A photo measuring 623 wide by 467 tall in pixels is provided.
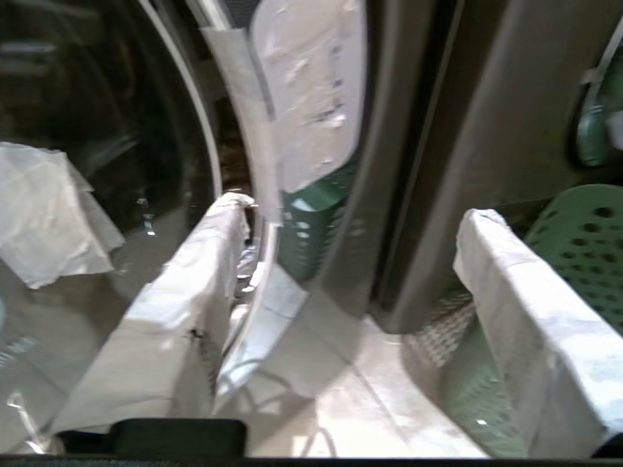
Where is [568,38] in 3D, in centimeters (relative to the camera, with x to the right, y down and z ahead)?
(14.5, -11.0, 23.7)

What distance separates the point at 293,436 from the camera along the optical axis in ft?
1.947

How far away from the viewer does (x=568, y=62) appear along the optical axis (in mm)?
254

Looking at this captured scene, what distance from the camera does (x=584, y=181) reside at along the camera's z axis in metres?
0.466

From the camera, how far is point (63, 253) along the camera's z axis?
6.14 inches

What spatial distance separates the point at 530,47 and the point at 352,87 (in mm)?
136

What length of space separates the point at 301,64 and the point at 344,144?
55 millimetres

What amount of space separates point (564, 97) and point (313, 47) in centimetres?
22.8

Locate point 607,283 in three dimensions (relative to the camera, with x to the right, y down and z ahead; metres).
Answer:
(0.370, 0.063, 0.521)

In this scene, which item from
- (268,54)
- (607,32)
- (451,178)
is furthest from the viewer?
(451,178)

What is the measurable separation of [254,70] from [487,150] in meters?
0.237

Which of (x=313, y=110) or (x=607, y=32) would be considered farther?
(x=607, y=32)

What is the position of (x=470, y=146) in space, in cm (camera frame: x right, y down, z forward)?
(11.4, -6.2, 30.2)

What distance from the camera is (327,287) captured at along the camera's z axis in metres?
0.330

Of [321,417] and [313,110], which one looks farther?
[321,417]

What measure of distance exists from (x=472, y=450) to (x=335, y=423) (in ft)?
0.630

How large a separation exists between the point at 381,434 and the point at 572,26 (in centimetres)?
54.1

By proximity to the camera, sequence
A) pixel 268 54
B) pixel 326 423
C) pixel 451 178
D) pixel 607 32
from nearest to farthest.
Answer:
1. pixel 268 54
2. pixel 607 32
3. pixel 451 178
4. pixel 326 423

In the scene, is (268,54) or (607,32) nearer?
(268,54)

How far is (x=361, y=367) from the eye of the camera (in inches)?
25.29

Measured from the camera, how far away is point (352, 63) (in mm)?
159

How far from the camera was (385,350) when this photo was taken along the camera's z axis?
0.652 m

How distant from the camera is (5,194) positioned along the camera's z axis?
13.5 centimetres
